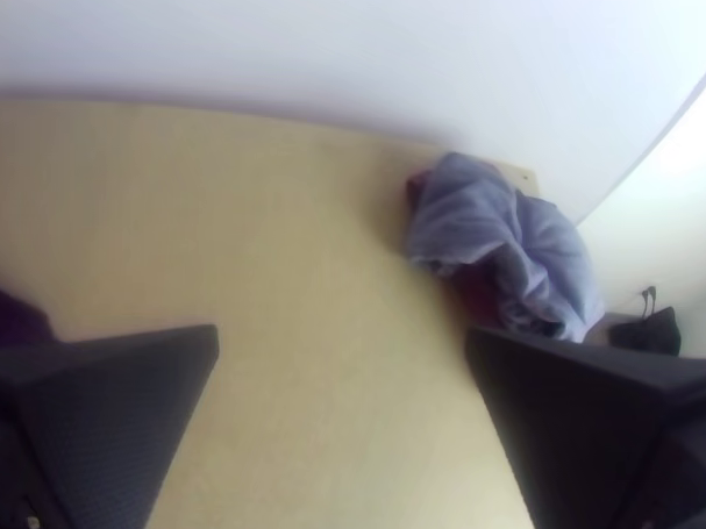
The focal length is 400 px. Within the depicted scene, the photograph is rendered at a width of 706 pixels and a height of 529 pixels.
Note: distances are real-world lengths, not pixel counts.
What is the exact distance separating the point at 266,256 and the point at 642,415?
0.404 metres

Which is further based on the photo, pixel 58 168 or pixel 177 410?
pixel 58 168

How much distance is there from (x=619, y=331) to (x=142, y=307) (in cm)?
164.4

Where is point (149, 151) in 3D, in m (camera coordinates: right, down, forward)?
(-0.267, -0.144, 0.460)

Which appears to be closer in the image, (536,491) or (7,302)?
(536,491)

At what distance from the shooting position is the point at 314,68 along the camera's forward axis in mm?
563

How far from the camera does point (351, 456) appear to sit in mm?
348

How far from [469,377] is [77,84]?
31.98 inches

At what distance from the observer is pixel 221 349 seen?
1.222 ft

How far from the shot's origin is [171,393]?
8.0cm

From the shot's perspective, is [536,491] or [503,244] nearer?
[536,491]

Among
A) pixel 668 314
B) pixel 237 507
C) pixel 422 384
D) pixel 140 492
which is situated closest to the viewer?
pixel 140 492

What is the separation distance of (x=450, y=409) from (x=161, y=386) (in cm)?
35.9

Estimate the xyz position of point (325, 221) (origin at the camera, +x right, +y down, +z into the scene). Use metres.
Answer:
(-0.032, -0.049, 0.456)

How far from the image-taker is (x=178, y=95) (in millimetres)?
614

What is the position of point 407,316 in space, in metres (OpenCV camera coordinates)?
(0.058, 0.056, 0.420)

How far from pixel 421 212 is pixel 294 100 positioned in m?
0.333

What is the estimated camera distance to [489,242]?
14.39 inches

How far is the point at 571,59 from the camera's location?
487 mm

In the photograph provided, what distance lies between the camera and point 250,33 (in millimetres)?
505

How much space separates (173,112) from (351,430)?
471mm

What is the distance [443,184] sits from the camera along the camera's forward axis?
0.435 m

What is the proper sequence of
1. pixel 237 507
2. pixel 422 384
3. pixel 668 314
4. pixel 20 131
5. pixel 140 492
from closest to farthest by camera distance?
pixel 140 492, pixel 237 507, pixel 422 384, pixel 20 131, pixel 668 314
